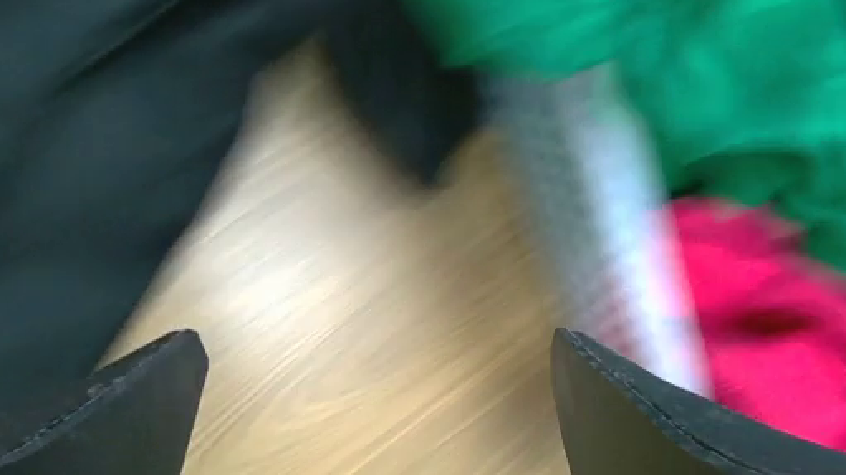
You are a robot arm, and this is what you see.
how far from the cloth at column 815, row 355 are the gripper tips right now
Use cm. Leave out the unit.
18.7
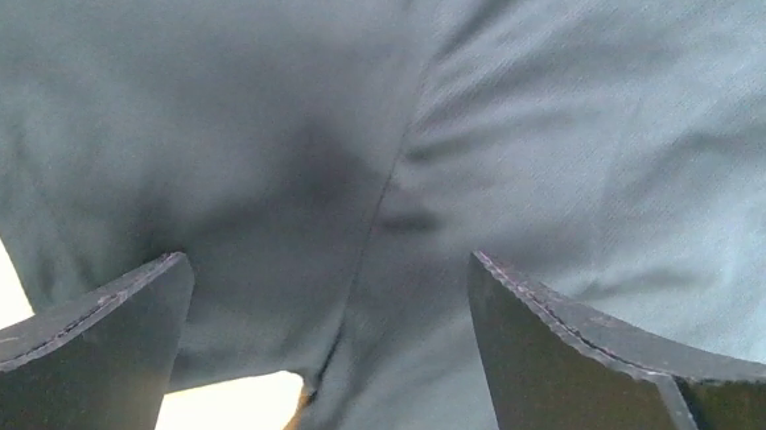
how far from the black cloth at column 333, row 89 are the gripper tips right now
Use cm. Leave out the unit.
5.0
